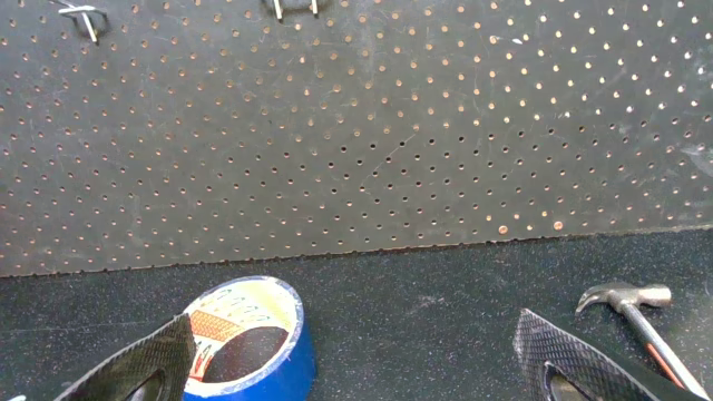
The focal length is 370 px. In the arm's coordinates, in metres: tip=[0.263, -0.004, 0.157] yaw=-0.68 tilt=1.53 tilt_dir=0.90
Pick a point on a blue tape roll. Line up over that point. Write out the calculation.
Blue tape roll: at (246, 333)
Where the gripper would land: below the picture
Error right in the picture ≈ -0.102 m
Error up in the picture ≈ 0.121 m
Picture right, in the arm's axes = (cos(yaw), sin(yaw)) = (cos(-0.68), sin(-0.68)) = (0.778, -0.629)
Picture up, in the arm's axes = (-sin(yaw), cos(yaw)) = (0.629, 0.778)
Move = error right × picture right + error up × picture up = -0.102 × (0.778, -0.629) + 0.121 × (0.629, 0.778) = (-0.003, 0.158) m
New position = tip + move = (0.263, -0.004) + (-0.003, 0.158) = (0.260, 0.154) m
Distance to move = √((-0.003)² + 0.158²) = 0.158 m
Lined up to begin with (within 0.02 m)? 0.158 ≥ 0.02, so no
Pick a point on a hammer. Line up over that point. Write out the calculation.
Hammer: at (630, 306)
Where the gripper would land: below the picture
Error right in the picture ≈ 0.179 m
Error up in the picture ≈ 0.116 m
Picture right, in the arm's axes = (cos(yaw), sin(yaw)) = (cos(-0.68), sin(-0.68)) = (0.778, -0.629)
Picture up, in the arm's axes = (-sin(yaw), cos(yaw)) = (0.629, 0.778)
Move = error right × picture right + error up × picture up = 0.179 × (0.778, -0.629) + 0.116 × (0.629, 0.778) = (0.212, -0.022) m
New position = tip + move = (0.263, -0.004) + (0.212, -0.022) = (0.475, -0.026) m
Distance to move = √(0.212² + (-0.022)²) = 0.213 m
Lined up to begin with (within 0.02 m)? 0.213 ≥ 0.02, so no
